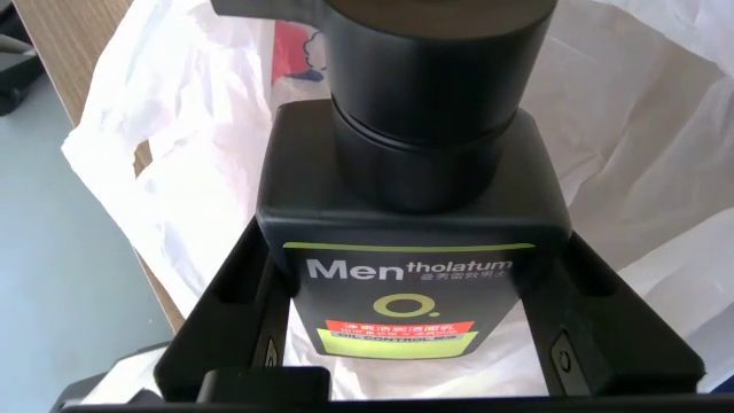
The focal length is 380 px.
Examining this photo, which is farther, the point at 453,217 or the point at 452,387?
the point at 452,387

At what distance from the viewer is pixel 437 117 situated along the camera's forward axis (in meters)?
0.061

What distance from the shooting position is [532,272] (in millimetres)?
92

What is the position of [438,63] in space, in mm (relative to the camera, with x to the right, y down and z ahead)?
(10, -21, 54)

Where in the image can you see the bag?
[642,126]

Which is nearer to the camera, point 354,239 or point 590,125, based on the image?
point 354,239

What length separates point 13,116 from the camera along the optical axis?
3.839 feet

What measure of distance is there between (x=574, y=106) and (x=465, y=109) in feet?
0.591

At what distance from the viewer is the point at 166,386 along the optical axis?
2.57 inches

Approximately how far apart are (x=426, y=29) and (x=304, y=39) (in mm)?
213

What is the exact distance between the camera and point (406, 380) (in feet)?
0.607

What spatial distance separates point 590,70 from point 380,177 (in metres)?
0.196

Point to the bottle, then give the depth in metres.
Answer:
(414, 230), 0.078 metres

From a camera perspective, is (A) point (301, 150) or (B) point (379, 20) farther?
(A) point (301, 150)

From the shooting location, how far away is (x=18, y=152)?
1132mm

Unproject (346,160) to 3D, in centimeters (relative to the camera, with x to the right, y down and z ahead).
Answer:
(-0.4, -0.9, 7.6)

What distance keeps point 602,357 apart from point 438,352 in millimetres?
78

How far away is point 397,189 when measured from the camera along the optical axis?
7.3 centimetres

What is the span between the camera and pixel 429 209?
0.250 feet
